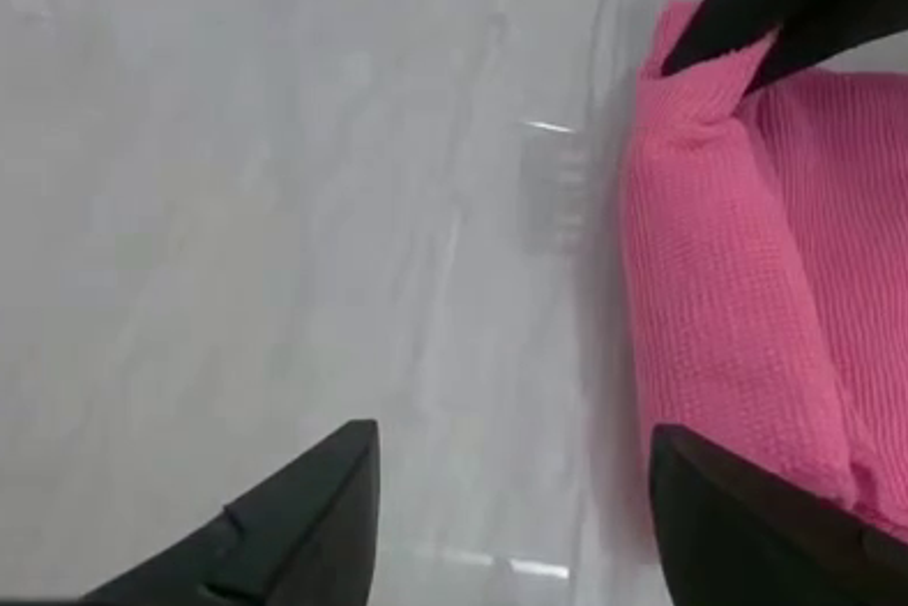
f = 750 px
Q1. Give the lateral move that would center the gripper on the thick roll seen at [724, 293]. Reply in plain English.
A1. Maybe 0.054 meters right.

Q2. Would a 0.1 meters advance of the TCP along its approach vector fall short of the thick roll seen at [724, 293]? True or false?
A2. false

